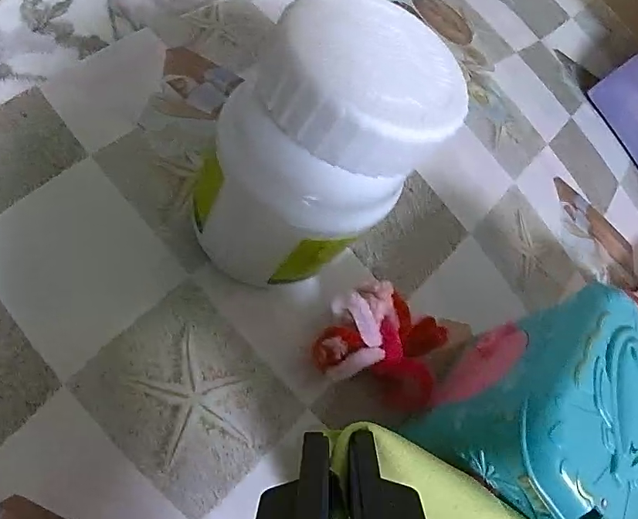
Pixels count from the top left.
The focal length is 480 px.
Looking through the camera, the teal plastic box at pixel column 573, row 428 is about 0.109 m away.
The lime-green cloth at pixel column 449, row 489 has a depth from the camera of 0.124 m.
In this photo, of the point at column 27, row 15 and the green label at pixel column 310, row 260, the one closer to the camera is the green label at pixel column 310, row 260.
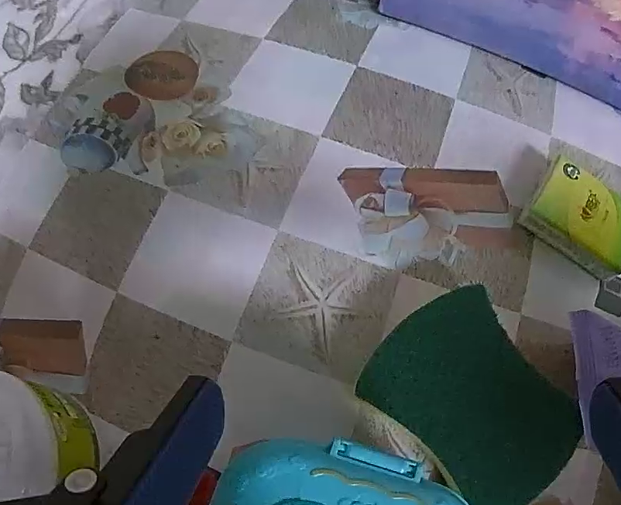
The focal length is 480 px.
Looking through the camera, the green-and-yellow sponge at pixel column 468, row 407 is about 0.183 m away.
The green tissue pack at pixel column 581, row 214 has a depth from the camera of 0.222 m.
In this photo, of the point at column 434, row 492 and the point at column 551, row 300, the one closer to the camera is the point at column 434, row 492.
